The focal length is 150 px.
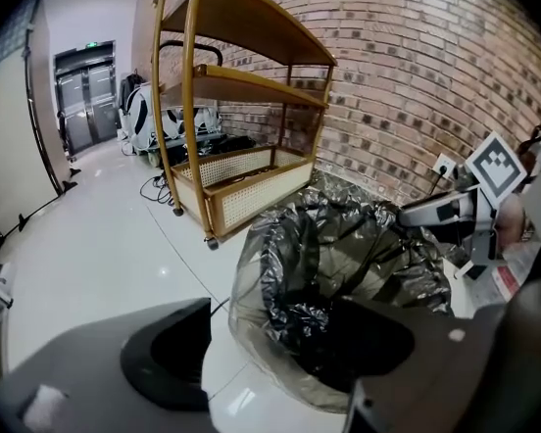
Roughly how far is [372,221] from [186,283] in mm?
449

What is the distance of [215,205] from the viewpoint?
0.366 metres

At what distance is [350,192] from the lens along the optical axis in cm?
75.4

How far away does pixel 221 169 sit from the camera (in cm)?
66.1

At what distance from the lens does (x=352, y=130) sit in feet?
2.050

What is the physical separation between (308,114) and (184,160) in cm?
74.9

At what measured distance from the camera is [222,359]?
0.223 metres

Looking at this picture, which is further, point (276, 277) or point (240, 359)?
point (240, 359)

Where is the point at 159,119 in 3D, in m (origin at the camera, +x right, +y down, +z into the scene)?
(-0.327, -0.294, 0.338)

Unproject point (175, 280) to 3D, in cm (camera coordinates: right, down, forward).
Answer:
(-26.3, 17.4, 34.7)

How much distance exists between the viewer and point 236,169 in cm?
73.9

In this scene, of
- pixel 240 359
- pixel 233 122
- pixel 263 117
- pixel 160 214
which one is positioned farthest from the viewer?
pixel 233 122

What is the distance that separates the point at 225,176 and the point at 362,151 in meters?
0.687

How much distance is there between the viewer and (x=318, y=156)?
2.624ft

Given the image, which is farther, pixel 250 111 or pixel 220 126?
pixel 220 126

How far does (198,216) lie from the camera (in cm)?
46.6

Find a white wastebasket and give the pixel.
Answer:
(262,344)

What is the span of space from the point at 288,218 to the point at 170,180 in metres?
0.489
